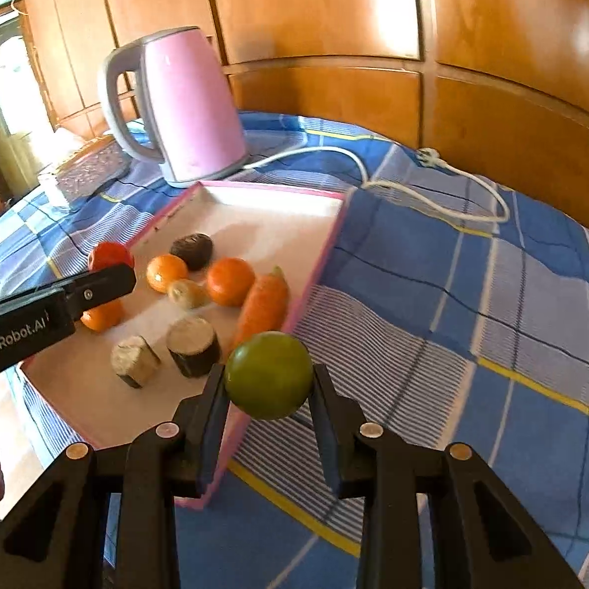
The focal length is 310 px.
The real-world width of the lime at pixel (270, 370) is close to 3 cm.
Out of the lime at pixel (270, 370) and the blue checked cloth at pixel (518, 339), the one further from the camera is the blue checked cloth.
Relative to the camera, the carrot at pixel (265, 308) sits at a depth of 21 cm.
